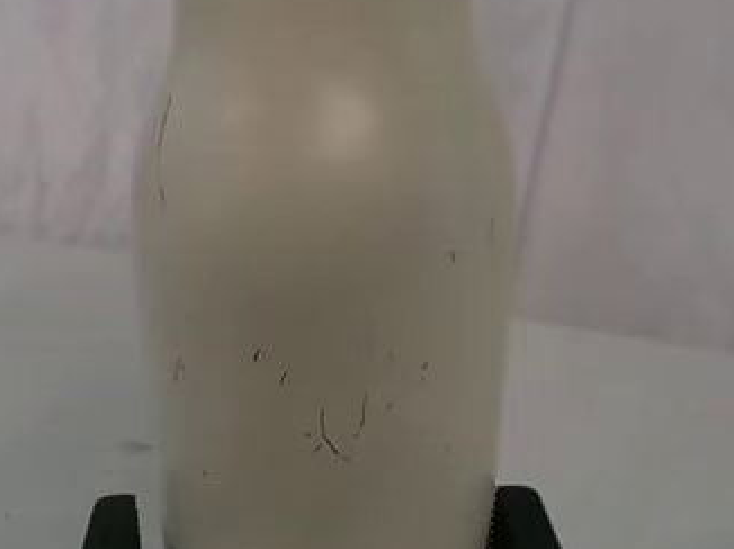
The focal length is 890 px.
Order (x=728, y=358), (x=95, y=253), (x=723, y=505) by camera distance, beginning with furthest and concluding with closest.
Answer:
1. (x=95, y=253)
2. (x=728, y=358)
3. (x=723, y=505)

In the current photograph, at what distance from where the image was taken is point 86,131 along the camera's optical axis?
0.567 meters

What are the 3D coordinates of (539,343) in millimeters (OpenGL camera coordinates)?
(83, -33, -443)

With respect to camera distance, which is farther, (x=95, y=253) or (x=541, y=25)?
(x=95, y=253)

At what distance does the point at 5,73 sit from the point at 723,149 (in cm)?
43.9

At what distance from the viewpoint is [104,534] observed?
0.158 m

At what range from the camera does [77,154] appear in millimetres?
576

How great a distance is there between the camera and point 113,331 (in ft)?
1.441

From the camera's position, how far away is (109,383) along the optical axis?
0.395 metres

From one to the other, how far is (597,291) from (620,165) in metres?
0.073

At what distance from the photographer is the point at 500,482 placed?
0.343m

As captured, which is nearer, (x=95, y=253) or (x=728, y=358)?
(x=728, y=358)

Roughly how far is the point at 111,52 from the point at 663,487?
1.297 ft

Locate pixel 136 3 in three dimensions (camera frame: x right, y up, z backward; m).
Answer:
(-0.139, 0.164, -0.517)

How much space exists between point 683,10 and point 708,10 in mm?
11

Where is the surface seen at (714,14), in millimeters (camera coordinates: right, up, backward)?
(162, 122, -426)

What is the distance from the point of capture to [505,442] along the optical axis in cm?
36.6

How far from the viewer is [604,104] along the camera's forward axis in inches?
17.97

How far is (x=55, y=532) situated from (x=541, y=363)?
0.751ft

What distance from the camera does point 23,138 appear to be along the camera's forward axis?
0.586 metres

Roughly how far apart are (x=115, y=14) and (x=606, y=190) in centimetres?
30.4

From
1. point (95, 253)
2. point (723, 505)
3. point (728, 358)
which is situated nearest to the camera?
point (723, 505)
